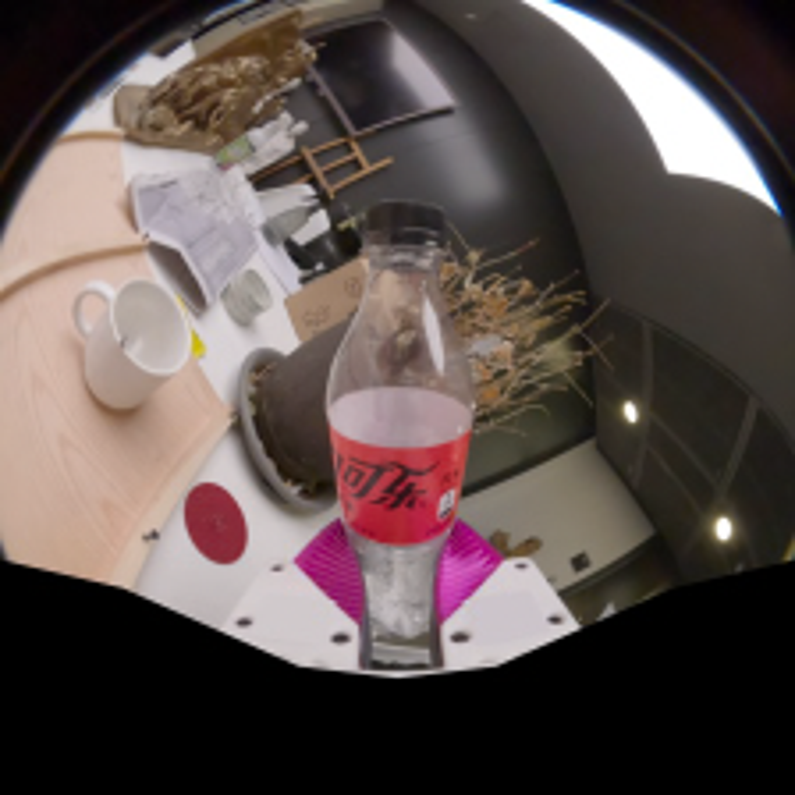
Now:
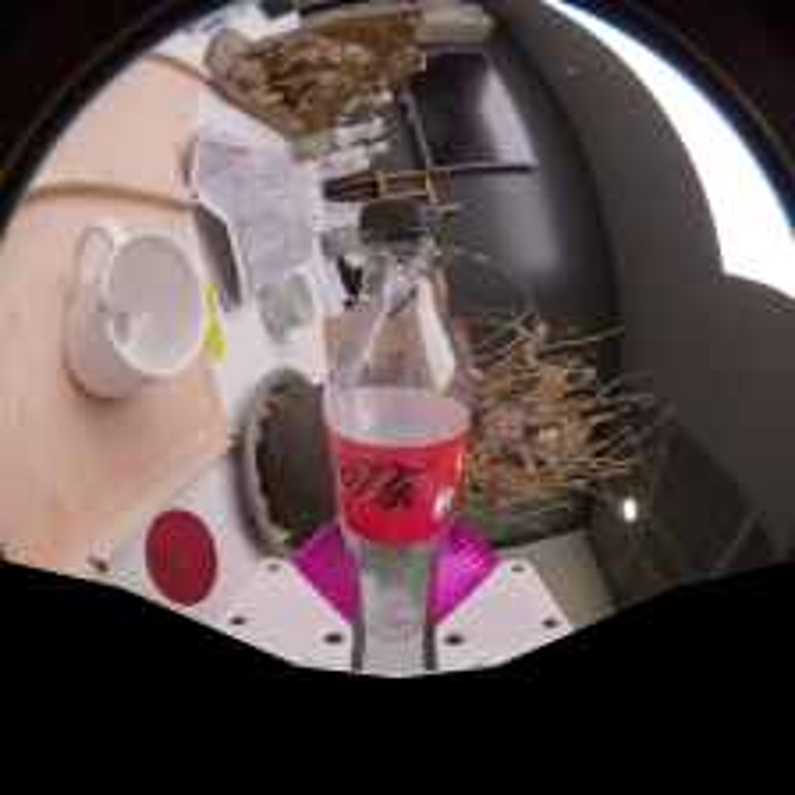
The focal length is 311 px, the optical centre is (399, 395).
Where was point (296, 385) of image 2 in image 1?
[272, 360]
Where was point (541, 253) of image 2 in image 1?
[481, 185]
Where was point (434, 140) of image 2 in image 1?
[352, 104]
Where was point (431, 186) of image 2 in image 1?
[358, 149]
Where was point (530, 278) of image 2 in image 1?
[473, 210]
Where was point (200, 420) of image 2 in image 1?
[202, 409]
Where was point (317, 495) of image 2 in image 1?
[310, 441]
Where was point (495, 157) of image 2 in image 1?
[415, 107]
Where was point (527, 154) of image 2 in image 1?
[446, 98]
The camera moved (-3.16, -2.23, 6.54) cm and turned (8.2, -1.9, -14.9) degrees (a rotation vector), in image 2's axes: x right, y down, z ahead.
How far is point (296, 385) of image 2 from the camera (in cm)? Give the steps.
In image 1: (272, 360)
Lens distortion: too large to triangulate
Depth by eye ~ 41.6 cm
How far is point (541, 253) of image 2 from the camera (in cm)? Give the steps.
In image 1: (481, 185)
Lens distortion: too large to triangulate
Depth by eye ~ 205.4 cm
